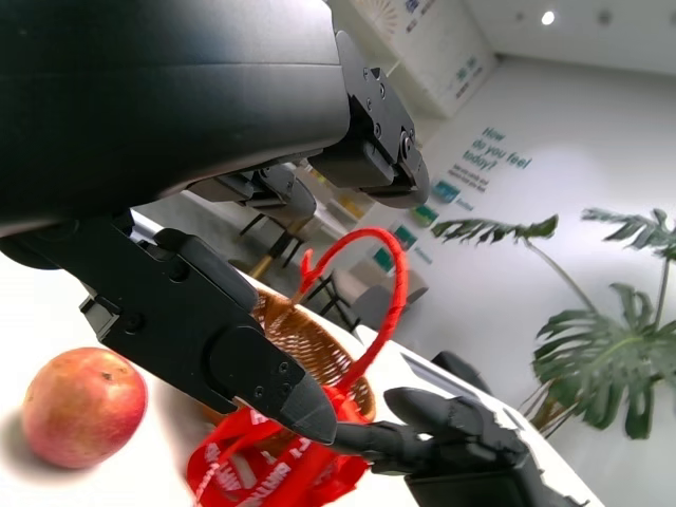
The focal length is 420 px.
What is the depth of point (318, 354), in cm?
47.0
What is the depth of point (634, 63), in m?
2.896
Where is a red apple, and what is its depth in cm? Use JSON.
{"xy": [86, 406], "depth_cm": 23.5}
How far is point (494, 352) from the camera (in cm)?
285.3
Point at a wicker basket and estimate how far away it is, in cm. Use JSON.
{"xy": [306, 339], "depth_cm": 47.5}
